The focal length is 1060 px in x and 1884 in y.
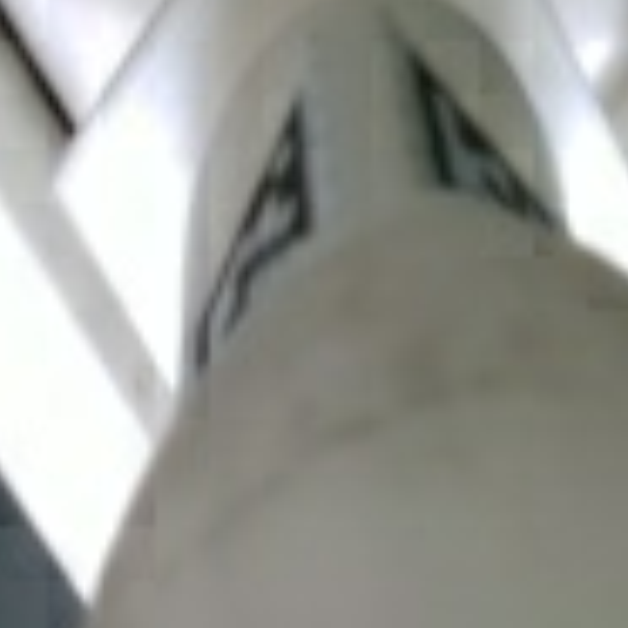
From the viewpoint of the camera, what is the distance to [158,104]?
0.133 metres

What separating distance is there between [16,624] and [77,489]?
0.162 ft

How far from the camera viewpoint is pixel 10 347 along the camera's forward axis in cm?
17.7

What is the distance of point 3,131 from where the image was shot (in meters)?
0.177

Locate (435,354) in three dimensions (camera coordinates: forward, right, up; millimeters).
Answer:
(64, 7, -1)

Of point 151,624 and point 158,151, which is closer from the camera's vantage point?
point 151,624

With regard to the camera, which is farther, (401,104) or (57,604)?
(57,604)

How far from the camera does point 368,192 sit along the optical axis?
0.290 feet

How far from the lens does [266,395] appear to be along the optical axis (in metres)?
0.067

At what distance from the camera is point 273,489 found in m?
0.063

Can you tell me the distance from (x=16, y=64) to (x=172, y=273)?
0.063 meters

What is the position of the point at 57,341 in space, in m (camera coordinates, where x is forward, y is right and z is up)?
(0.177, -0.042, -0.002)

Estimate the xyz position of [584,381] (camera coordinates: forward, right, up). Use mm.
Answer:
(62, 16, -2)

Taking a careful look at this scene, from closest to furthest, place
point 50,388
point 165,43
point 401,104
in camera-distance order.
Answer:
point 401,104 → point 165,43 → point 50,388

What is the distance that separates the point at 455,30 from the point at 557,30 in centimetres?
3.4

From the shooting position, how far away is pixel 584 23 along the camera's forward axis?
0.182m

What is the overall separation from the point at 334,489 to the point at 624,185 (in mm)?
89

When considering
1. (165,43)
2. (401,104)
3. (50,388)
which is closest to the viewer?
(401,104)

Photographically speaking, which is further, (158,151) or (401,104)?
(158,151)

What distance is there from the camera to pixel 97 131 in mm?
134

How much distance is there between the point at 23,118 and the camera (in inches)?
7.22

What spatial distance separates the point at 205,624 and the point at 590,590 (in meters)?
0.022
